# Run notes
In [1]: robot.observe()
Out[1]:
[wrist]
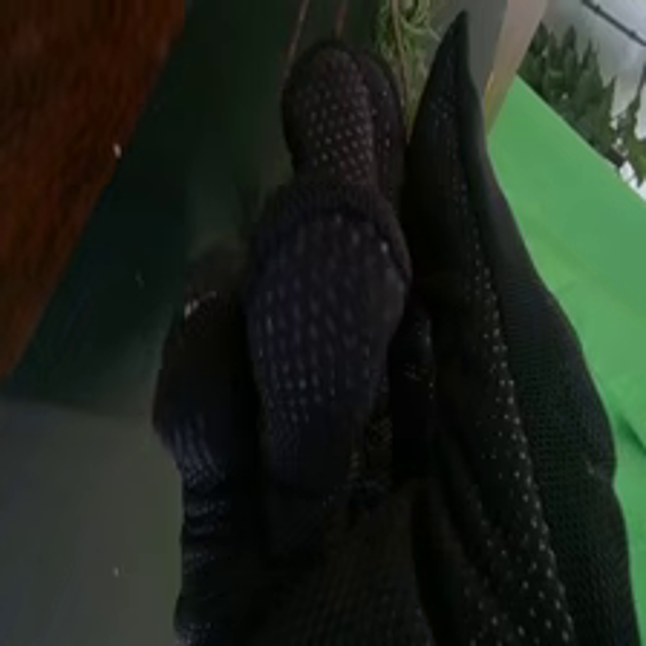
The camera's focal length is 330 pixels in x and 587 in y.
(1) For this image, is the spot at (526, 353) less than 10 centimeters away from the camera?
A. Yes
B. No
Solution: A. Yes
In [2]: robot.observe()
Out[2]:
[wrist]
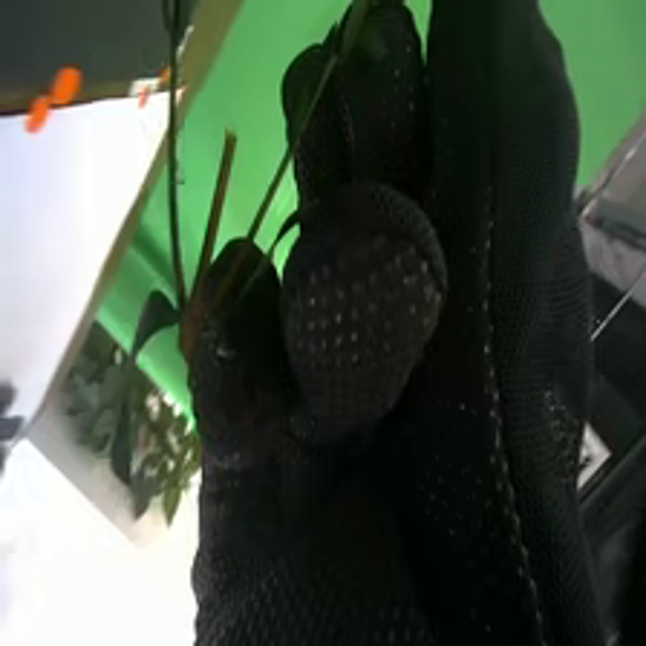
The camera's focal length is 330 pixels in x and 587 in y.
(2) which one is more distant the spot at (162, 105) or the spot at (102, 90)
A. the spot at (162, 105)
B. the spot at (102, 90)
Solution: A. the spot at (162, 105)
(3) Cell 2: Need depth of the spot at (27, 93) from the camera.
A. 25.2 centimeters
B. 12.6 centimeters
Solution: B. 12.6 centimeters
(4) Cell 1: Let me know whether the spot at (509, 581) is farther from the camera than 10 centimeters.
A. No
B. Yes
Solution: A. No
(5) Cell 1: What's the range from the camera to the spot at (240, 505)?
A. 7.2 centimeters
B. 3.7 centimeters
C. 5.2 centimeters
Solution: A. 7.2 centimeters
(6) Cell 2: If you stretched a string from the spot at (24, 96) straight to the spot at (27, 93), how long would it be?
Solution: 0.1 centimeters.
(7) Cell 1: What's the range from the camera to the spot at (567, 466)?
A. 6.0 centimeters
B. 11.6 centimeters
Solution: A. 6.0 centimeters
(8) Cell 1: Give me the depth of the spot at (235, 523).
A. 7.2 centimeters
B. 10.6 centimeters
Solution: A. 7.2 centimeters
